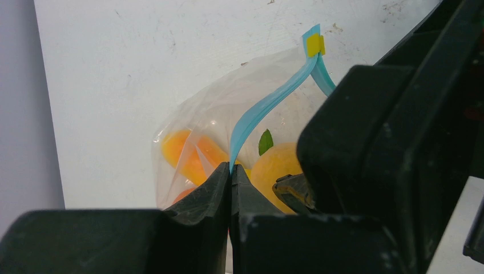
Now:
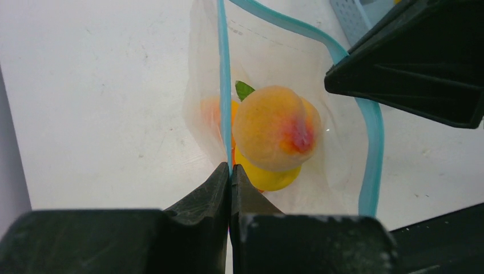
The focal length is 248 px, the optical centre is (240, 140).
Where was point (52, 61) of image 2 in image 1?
[84, 47]
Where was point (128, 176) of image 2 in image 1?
[148, 180]
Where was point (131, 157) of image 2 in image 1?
[152, 159]
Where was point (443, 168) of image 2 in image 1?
out of view
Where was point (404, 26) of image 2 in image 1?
moved
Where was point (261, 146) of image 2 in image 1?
hidden
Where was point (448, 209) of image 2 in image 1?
out of view
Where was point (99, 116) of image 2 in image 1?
[124, 110]
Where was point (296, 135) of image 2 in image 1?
hidden
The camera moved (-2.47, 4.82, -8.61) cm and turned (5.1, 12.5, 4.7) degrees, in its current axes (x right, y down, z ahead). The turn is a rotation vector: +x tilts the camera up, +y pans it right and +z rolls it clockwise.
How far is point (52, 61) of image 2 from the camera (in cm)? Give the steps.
In image 1: (84, 47)
Lens distortion: small
With the camera's turn undone = (84, 47) rotated by (-5.1, -12.5, -4.7) degrees = (-6, 74)
Parallax in x = -6 − 52 = -58 px
Pixels from centre = -6 − 240 = -246 px
Depth = (focal length × move right − pixels from centre × move ahead) ÷ parallax = (248 × (-2.47) − (-246) × (-8.61)) ÷ (-58) = (-612.56 − 2118.06) ÷ (-58) = -2730.62 ÷ (-58) = 47.1 cm
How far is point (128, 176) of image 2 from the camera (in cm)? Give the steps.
In image 1: (148, 180)
Lens distortion: small
With the camera's turn undone = (148, 180) rotated by (-5.1, -12.5, -4.7) degrees = (82, 220)
Parallax in x = 82 − 128 = -46 px
Pixels from centre = 82 − 240 = -158 px
Depth = (focal length × move right − pixels from centre × move ahead) ÷ parallax = (248 × (-2.47) − (-158) × (-8.61)) ÷ (-46) = (-612.56 − 1360.38) ÷ (-46) = -1972.94 ÷ (-46) = 42.9 cm
